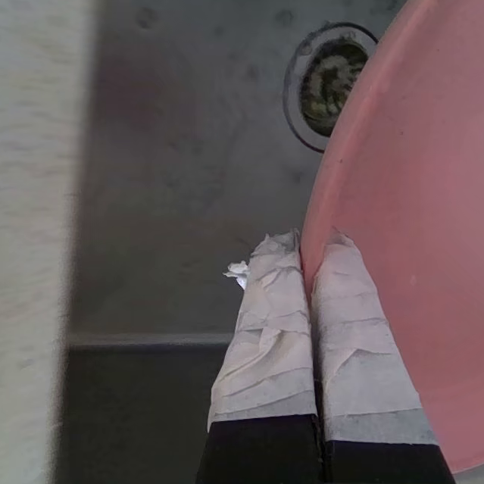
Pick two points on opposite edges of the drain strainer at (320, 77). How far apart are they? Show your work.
Real span ≈ 11.1 cm
Edge pixels: (294, 132), (347, 23)
Apparent span = √((347 - 294)² + (132 - 23)²) = 121 px
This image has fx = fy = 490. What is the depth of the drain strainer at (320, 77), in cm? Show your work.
Depth = focal length · real span / apparent span = 490 · 11.1 / 121 = 45.0 cm
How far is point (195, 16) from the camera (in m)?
0.398
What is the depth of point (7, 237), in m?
0.192
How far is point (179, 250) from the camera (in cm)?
46.6
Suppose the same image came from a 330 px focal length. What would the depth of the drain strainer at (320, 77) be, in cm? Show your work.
Depth = focal length · real span / apparent span = 330 · 11.1 / 121 = 30.3 cm
